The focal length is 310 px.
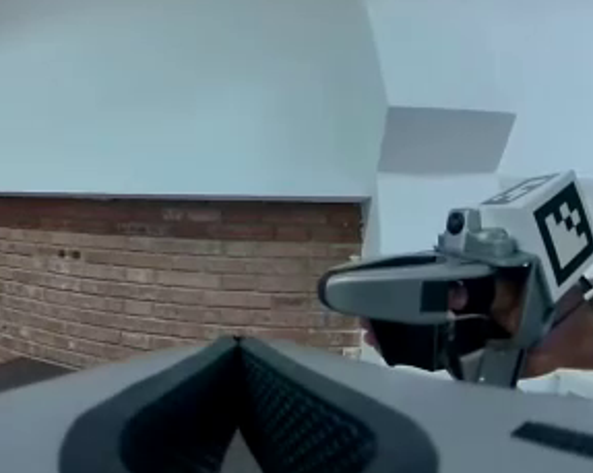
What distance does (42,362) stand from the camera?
3.211 feet

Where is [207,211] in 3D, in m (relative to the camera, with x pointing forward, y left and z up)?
(1.076, 0.314, 0.084)

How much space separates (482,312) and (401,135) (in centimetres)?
74.3

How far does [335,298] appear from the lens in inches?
8.40

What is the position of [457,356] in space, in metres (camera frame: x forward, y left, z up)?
(0.228, -0.121, -0.091)

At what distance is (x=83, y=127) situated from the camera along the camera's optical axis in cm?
92.6

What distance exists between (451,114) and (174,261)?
3.267ft

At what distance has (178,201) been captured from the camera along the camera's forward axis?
42.14 inches

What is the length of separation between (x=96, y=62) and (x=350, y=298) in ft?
4.315

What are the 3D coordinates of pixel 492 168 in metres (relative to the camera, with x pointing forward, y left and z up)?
(0.956, -0.646, 0.199)

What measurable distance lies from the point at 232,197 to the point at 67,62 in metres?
0.937

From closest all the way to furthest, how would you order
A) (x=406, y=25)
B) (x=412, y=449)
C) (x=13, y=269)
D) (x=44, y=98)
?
1. (x=412, y=449)
2. (x=406, y=25)
3. (x=44, y=98)
4. (x=13, y=269)

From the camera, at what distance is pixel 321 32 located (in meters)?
1.013

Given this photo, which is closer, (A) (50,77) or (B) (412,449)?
(B) (412,449)

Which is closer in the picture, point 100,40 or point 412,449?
point 412,449

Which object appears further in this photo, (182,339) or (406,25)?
(182,339)

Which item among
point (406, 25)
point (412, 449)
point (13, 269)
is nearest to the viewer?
point (412, 449)

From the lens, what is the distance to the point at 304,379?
0.090 meters

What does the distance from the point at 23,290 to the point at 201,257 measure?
80.7 centimetres

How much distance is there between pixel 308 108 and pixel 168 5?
0.756 metres

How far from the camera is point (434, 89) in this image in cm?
78.9

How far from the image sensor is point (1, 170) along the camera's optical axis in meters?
0.894

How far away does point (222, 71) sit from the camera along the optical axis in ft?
3.193
